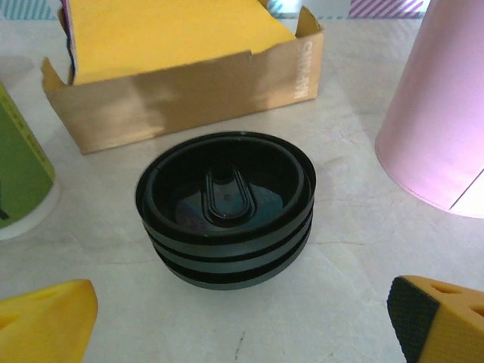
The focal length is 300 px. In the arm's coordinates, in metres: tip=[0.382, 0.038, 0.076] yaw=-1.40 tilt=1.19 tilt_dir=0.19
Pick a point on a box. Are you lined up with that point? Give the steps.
Box: at (190, 94)
Where the gripper would land if lowered vertically: (249, 346)
Offset right in the picture ≈ -0.039 m
Offset up in the picture ≈ 0.162 m
Picture right, in the arm's axes = (cos(yaw), sin(yaw)) = (cos(-1.40), sin(-1.40)) = (0.170, -0.985)
Picture up, in the arm's axes = (-sin(yaw), cos(yaw)) = (0.985, 0.170)
Move = offset right × picture right + offset up × picture up = -0.039 × (0.170, -0.985) + 0.162 × (0.985, 0.170) = (0.153, 0.066) m
New position = tip + move = (0.382, 0.038) + (0.153, 0.066) = (0.535, 0.104) m
Distance to move = √(0.153² + 0.066²) = 0.167 m
Lined up (within 0.02 m)? 0.167 ≥ 0.02, so no
